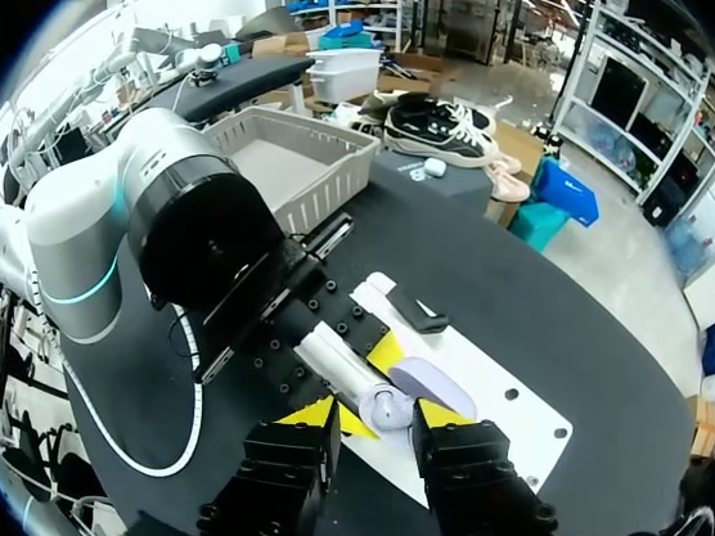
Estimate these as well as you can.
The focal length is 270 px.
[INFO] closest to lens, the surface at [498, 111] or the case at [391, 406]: the case at [391, 406]
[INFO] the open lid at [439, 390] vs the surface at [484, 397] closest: the open lid at [439, 390]
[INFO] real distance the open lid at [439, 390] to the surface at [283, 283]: 10 cm
